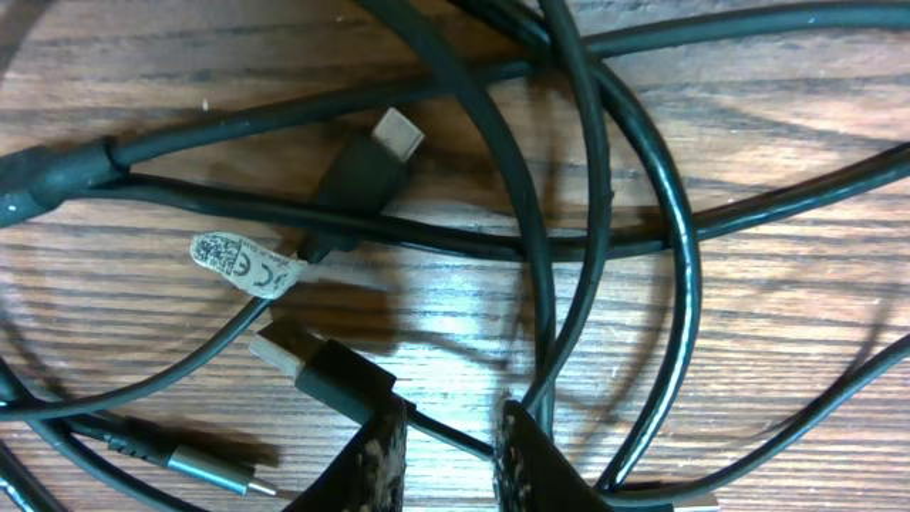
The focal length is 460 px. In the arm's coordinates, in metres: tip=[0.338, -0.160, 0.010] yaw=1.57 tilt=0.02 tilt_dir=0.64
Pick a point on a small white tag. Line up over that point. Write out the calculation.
Small white tag: pixel (263, 272)
Where the gripper would land: (451, 364)
Gap right in the image ≈ -0.035 m
Gap up in the image ≈ 0.032 m
Image right, in the arm's axes = (cos(yaw), sin(yaw)) = (cos(1.57), sin(1.57)) = (0.001, 1.000)
Image up, in the arm's axes = (-sin(yaw), cos(yaw)) = (-1.000, 0.001)
Move = gap right * image right + gap up * image up = -0.035 * (0.001, 1.000) + 0.032 * (-1.000, 0.001) = (-0.032, -0.035) m
Target = tip + move = (0.338, -0.160) + (-0.032, -0.035) = (0.306, -0.195) m
Distance to move = sqrt((-0.032)^2 + (-0.035)^2) = 0.047 m
Already lined up (within 0.02 m)? 0.047 >= 0.02, so no
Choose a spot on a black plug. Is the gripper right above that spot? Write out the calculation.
Black plug: pixel (46, 175)
Where the gripper would land: (451, 364)
Gap right in the image ≈ -0.064 m
Gap up in the image ≈ 0.051 m
Image right, in the arm's axes = (cos(yaw), sin(yaw)) = (cos(1.57), sin(1.57)) = (0.001, 1.000)
Image up, in the arm's axes = (-sin(yaw), cos(yaw)) = (-1.000, 0.001)
Move = gap right * image right + gap up * image up = -0.064 * (0.001, 1.000) + 0.051 * (-1.000, 0.001) = (-0.051, -0.064) m
Target = tip + move = (0.338, -0.160) + (-0.051, -0.064) = (0.287, -0.224) m
Distance to move = sqrt((-0.051)^2 + (-0.064)^2) = 0.082 m
Lined up (within 0.02 m)? 0.082 >= 0.02, so no
